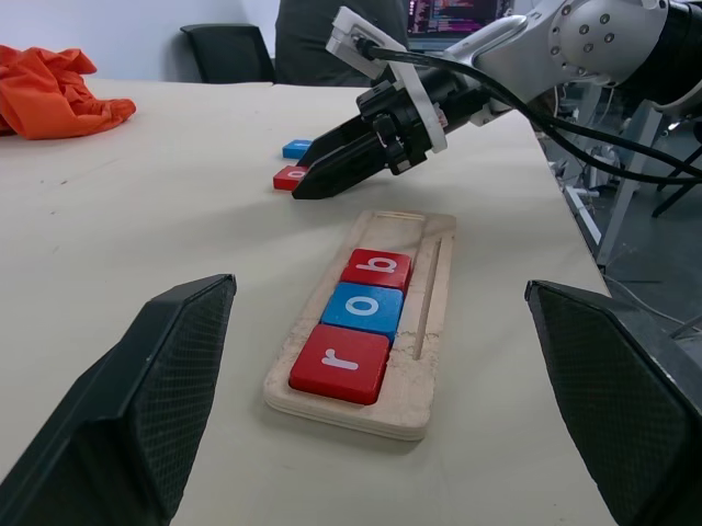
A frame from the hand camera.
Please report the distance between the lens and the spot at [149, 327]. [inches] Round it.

3

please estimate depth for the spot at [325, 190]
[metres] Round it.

0.31

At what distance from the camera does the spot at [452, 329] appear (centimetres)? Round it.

20

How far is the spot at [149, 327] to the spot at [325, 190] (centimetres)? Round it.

25

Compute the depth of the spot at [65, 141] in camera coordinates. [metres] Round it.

0.45

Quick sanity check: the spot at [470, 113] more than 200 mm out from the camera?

Yes

